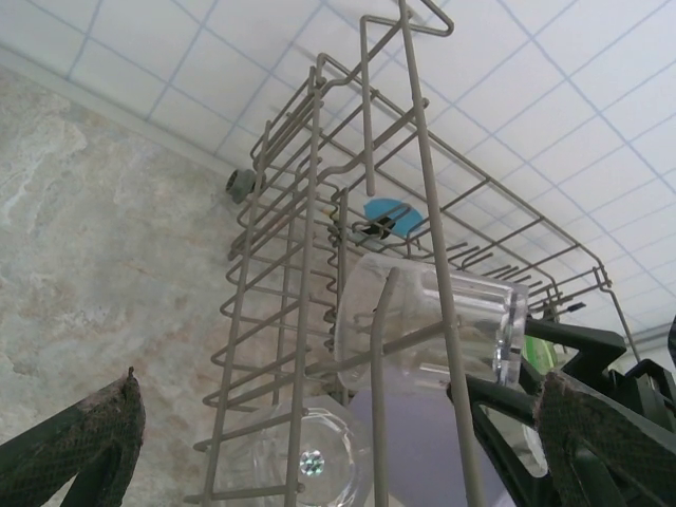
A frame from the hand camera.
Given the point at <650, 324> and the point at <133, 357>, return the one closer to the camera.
point at <133, 357>
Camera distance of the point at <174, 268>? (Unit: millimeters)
350
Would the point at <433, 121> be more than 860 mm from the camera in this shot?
no
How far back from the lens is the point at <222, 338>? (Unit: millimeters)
348
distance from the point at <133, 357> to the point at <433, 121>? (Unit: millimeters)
350
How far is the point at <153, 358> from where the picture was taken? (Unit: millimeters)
306
